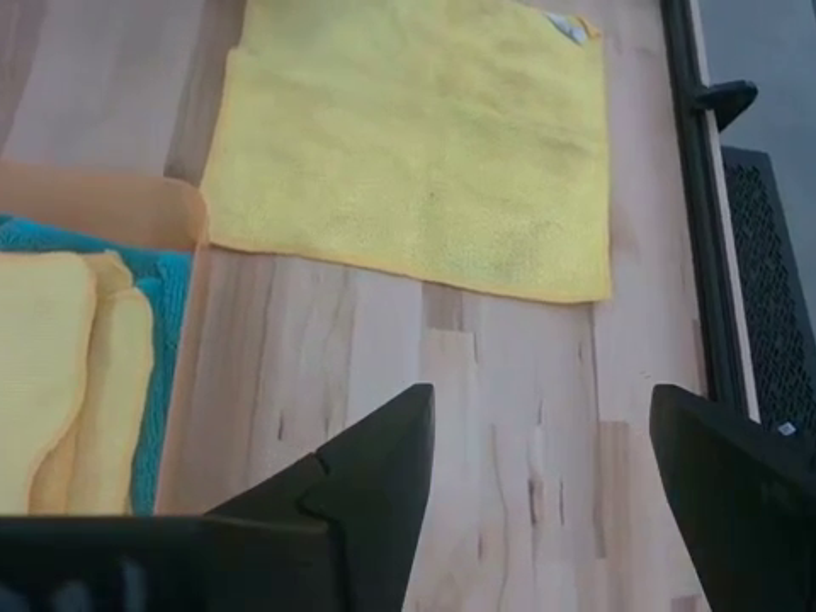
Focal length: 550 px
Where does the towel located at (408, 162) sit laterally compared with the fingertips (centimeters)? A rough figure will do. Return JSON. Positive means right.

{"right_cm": -7}

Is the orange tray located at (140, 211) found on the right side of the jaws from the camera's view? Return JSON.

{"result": false}

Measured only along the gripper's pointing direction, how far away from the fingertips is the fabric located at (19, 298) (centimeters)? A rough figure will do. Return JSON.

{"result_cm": 17}

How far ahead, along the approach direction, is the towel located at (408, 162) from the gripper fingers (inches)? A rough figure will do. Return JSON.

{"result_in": 13}

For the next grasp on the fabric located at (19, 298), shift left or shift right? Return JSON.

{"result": "left"}

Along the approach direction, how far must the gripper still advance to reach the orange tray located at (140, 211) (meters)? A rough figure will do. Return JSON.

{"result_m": 0.21}

